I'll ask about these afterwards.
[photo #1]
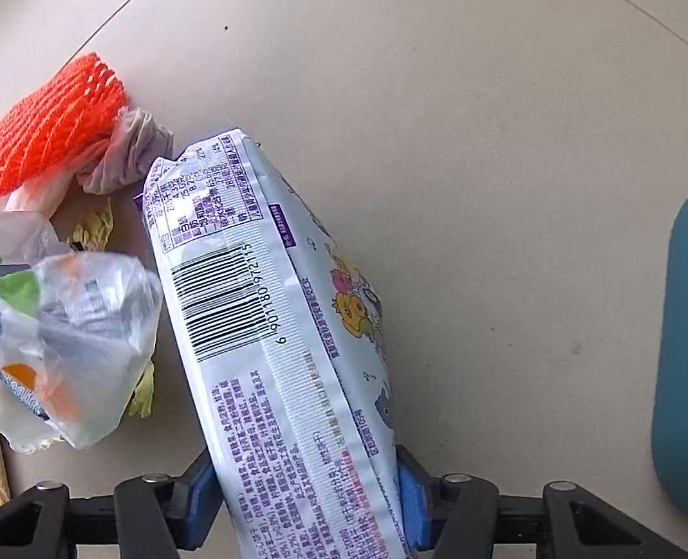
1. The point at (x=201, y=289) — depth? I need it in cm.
12.6
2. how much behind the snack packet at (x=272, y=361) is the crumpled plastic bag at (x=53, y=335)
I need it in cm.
2.7
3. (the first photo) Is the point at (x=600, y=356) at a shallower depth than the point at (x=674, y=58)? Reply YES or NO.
YES
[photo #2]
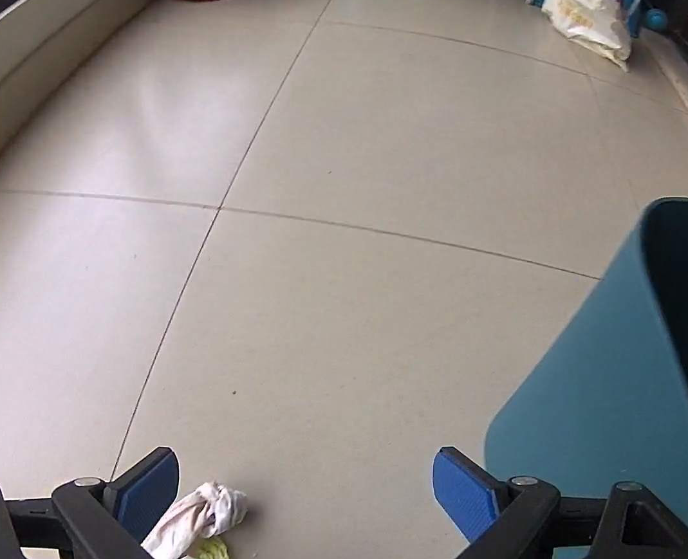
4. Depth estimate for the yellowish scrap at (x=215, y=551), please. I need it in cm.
34.4
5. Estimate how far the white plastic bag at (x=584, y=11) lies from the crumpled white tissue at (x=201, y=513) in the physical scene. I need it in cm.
118.2
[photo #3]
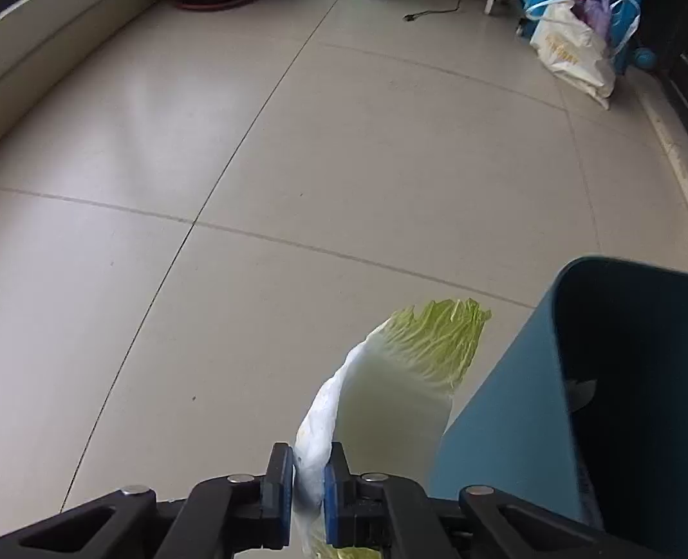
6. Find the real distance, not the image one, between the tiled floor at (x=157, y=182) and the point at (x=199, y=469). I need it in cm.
42.4
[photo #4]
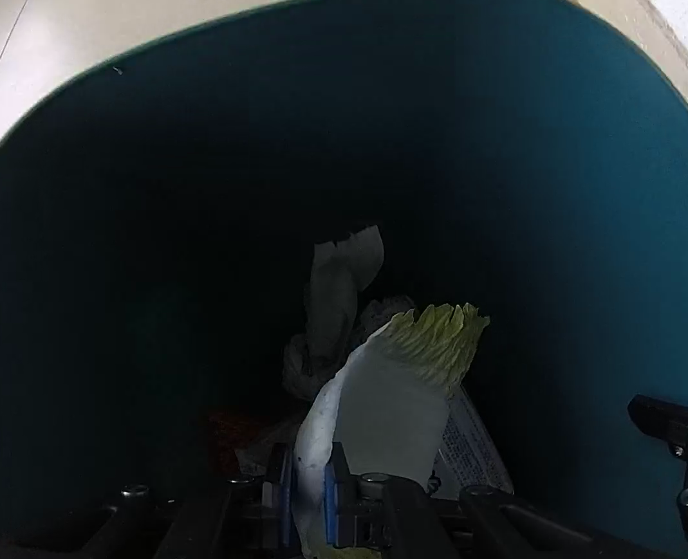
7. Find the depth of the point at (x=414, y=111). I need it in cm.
18.6
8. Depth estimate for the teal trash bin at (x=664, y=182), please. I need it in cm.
13.5
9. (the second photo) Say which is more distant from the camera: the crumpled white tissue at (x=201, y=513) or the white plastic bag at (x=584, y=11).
white plastic bag
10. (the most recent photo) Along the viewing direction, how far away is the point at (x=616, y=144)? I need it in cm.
14.8
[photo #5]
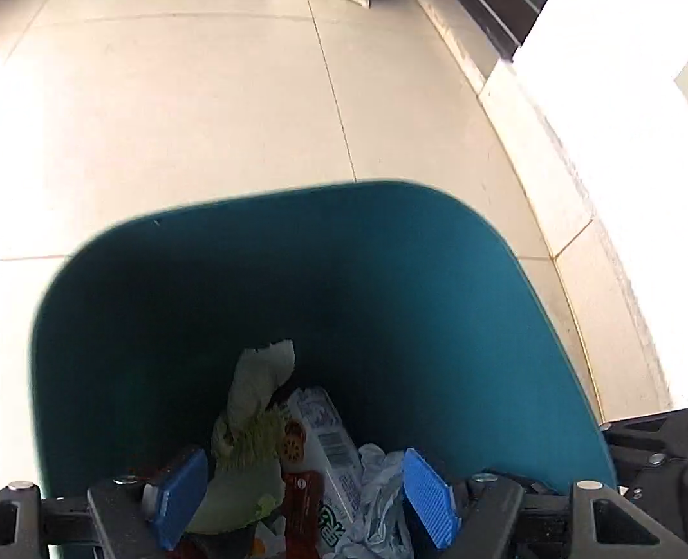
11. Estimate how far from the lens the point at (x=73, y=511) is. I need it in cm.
8.1
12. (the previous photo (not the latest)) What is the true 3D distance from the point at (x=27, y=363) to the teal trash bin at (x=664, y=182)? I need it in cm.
21.2
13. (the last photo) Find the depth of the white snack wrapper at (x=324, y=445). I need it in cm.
36.3
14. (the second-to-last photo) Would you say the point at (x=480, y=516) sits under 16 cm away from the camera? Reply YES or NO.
YES
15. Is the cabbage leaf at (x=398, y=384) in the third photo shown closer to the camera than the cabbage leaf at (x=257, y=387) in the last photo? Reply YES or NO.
YES
